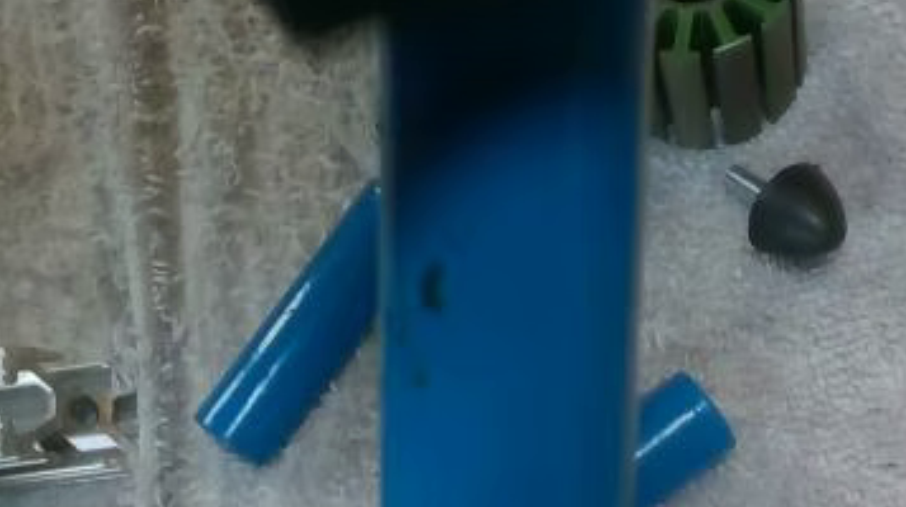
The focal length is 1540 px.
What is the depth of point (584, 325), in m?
0.09
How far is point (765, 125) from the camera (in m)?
0.33
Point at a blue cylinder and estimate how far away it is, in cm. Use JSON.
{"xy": [516, 87], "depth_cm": 8.1}
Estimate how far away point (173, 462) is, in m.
0.33
